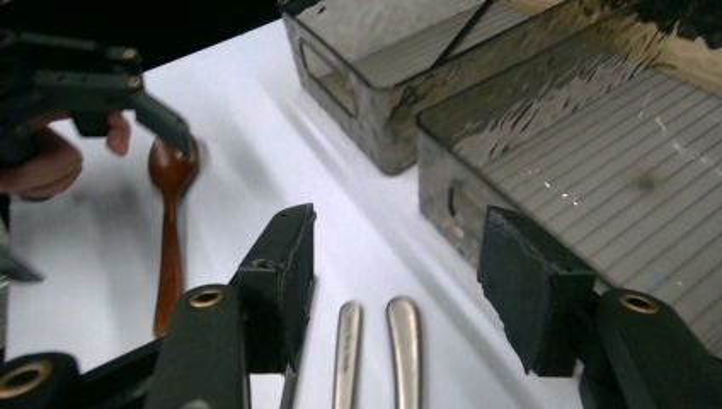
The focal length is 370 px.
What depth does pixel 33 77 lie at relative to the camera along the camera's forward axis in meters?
0.20

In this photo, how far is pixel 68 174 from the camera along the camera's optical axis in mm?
240

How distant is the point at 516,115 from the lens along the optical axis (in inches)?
9.60

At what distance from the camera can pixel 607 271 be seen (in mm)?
202

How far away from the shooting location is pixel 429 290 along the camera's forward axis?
211 millimetres

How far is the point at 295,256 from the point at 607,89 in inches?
12.41

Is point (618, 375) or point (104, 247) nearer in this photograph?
point (618, 375)

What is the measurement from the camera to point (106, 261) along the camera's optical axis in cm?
26.0

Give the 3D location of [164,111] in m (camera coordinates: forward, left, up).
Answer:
(0.212, 0.113, 0.053)

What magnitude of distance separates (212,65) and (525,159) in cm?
33.2

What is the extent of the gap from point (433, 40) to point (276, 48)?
16.8 cm

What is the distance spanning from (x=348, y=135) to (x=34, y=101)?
0.19m

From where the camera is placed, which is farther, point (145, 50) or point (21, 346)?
point (145, 50)

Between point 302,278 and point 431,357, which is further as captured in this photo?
point 431,357

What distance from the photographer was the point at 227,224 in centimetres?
26.5

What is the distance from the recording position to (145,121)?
0.22 m

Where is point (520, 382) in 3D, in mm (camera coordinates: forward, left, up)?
(175, -76, -85)

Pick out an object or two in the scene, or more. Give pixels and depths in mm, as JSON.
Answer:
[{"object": "steel knife", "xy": [406, 350], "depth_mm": 188}, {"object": "spoon", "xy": [169, 230], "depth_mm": 255}]
